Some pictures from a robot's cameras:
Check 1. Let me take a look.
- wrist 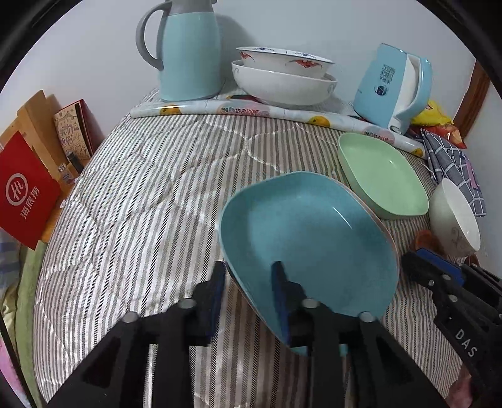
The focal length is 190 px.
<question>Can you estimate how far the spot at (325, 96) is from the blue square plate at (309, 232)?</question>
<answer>Roughly 24.0 centimeters</answer>
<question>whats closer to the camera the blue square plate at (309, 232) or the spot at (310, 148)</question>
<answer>The blue square plate at (309, 232)</answer>
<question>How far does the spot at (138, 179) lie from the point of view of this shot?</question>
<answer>Roughly 20.4 centimeters</answer>
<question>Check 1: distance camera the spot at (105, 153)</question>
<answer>Roughly 22.8 centimeters</answer>
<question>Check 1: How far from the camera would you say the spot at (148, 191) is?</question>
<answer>Roughly 19.5 centimeters</answer>
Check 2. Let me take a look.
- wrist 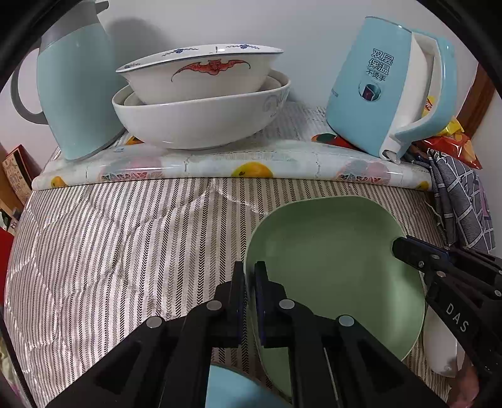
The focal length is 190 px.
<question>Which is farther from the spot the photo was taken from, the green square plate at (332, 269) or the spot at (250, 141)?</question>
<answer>The spot at (250, 141)</answer>
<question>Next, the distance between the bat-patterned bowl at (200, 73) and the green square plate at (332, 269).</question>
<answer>Roughly 18.3 centimeters</answer>
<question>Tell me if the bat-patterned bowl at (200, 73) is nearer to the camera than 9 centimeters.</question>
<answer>No</answer>
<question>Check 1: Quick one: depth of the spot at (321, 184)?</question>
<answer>Roughly 17.6 centimeters</answer>
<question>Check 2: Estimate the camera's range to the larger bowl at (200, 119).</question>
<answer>Roughly 12.6 centimeters</answer>
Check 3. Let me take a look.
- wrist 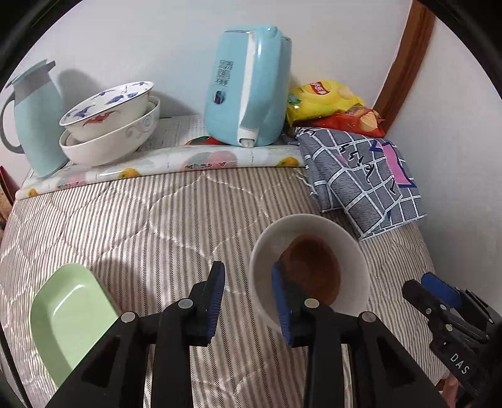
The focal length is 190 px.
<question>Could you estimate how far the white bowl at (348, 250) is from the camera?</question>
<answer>Roughly 18.1 centimeters</answer>
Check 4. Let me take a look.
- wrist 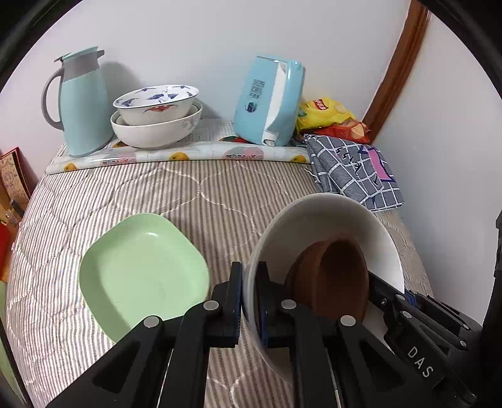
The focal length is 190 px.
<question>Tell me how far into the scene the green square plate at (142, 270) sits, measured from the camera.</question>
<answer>Roughly 20.1 centimeters</answer>
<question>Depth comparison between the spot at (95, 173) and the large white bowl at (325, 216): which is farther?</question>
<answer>The spot at (95, 173)</answer>
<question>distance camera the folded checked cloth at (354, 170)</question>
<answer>Roughly 38.4 centimeters</answer>
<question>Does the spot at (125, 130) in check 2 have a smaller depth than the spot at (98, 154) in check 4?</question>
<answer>Yes</answer>
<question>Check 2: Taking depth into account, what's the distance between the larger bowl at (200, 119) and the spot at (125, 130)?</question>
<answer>Roughly 18.1 centimeters</answer>
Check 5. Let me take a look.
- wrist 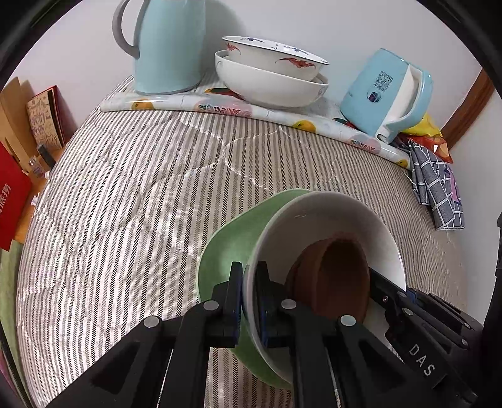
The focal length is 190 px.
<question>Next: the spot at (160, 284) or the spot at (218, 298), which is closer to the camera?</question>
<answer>The spot at (218, 298)</answer>
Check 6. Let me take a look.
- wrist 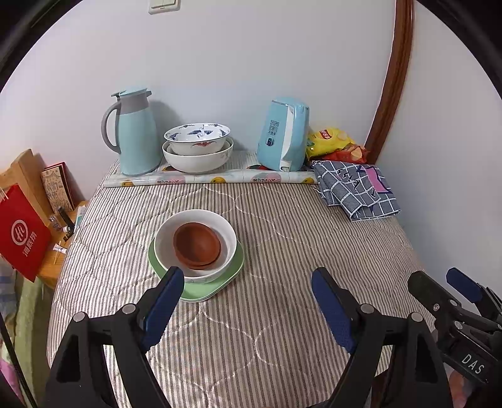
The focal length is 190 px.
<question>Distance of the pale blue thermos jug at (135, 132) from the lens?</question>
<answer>Roughly 39.8 centimeters</answer>
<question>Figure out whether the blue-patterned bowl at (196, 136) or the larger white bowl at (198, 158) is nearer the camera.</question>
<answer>The larger white bowl</answer>
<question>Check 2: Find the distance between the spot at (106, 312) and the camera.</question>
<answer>Roughly 11.1 centimeters</answer>
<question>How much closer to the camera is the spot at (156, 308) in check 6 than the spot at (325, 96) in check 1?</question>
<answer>17.9 centimeters</answer>
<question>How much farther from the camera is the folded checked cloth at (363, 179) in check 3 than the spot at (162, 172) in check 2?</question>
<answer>10.6 centimeters</answer>
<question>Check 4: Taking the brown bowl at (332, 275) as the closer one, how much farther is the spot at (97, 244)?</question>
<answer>Roughly 5.7 centimeters</answer>
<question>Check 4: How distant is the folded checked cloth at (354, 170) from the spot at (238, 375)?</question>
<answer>Roughly 44.4 centimeters</answer>
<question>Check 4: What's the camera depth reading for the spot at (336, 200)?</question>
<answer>Roughly 12.0 centimeters</answer>
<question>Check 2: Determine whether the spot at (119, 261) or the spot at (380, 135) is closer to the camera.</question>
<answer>The spot at (119, 261)</answer>
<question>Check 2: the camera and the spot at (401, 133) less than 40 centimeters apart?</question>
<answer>Yes</answer>
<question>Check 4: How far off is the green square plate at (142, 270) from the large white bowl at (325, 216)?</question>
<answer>Roughly 20.7 centimeters</answer>
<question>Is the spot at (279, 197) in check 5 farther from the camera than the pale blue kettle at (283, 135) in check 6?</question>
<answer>No</answer>
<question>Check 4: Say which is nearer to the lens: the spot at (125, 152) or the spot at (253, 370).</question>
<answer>The spot at (253, 370)</answer>
